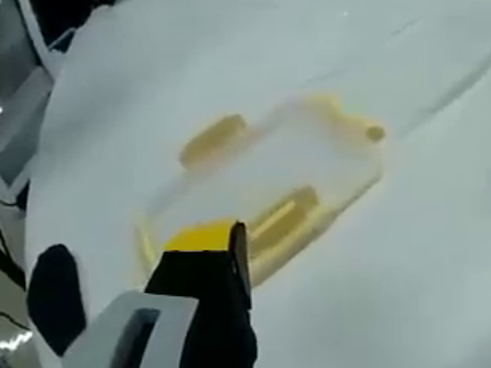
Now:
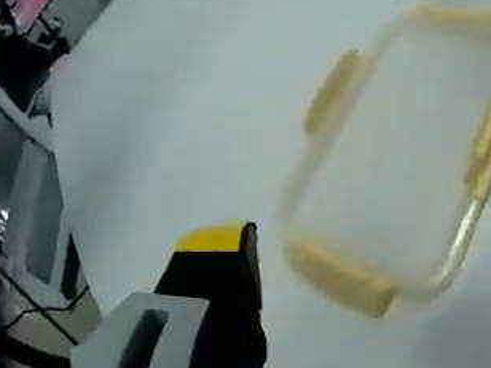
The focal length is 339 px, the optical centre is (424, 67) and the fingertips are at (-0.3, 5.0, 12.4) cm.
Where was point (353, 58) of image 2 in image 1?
[236, 121]
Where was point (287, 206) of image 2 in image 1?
[151, 212]
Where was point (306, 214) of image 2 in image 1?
[160, 222]
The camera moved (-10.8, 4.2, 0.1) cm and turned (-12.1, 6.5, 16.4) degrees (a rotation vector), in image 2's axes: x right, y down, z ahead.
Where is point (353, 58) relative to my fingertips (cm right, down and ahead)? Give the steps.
In image 1: (236, 121)
Lens distortion: too large to triangulate
Depth ≈ 21.0 cm
Right of the camera = (x - centre x) * depth / focal length = (353 - 424) * 21.0 / 339 = -4.4 cm
Down from the camera = (y - centre y) * depth / focal length = (58 - 67) * 21.0 / 339 = -0.6 cm
From the fingertips = (right, down, depth) - fingertips = (-4.4, -0.6, 21.0) - (-0.3, 5.0, 12.4) = (-4.1, -5.6, 8.6) cm
Would closing now pinch that exact spot? no
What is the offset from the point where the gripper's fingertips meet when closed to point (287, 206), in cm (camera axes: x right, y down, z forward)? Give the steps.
In image 1: (151, 212)
Lens distortion: too large to triangulate
Depth ≈ 18.3 cm
Right of the camera ≈ -8.4 cm
Down from the camera ≈ 8.5 cm
From the fingertips = (right, down, depth) - fingertips = (-8.4, 8.5, 18.3) - (-0.3, 5.0, 12.4) = (-8.1, 3.5, 5.9) cm
Would closing now pinch that exact spot? no
